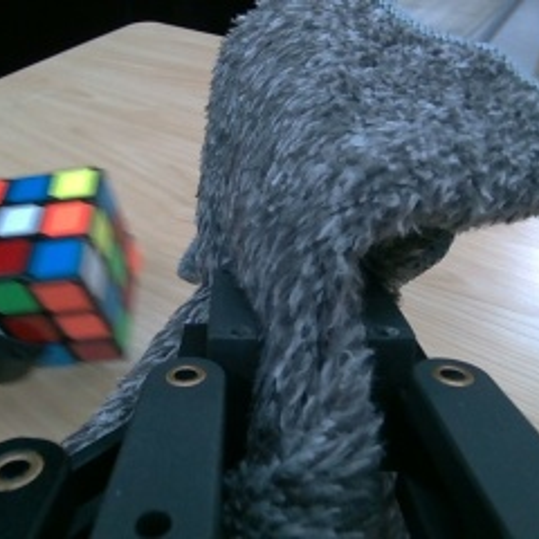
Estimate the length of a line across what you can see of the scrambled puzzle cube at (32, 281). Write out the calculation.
True size ≈ 6.6 cm
Edge pixels: (32, 176), (32, 342)
Size in pixels = 342 − 176 = 166 px
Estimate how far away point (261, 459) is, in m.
0.074
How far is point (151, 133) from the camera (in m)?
0.421
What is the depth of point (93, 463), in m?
0.066
